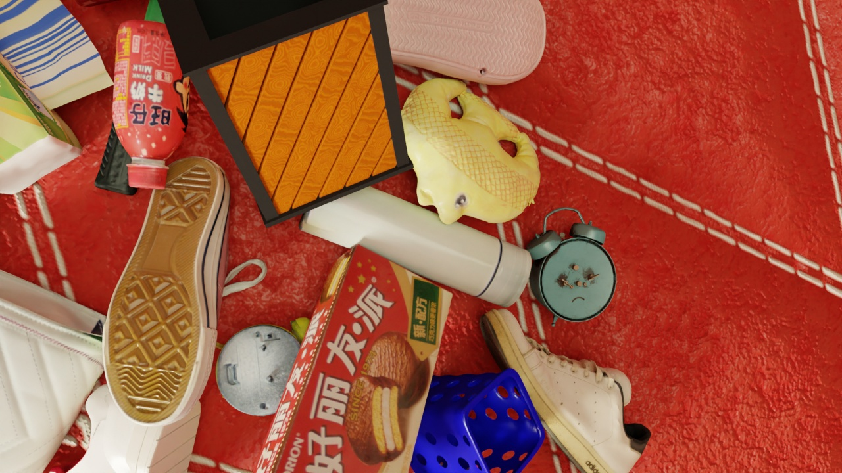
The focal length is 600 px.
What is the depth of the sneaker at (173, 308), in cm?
54.5
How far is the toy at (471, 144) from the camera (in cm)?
61.0
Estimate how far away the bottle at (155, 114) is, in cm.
52.2
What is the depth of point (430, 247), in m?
0.57
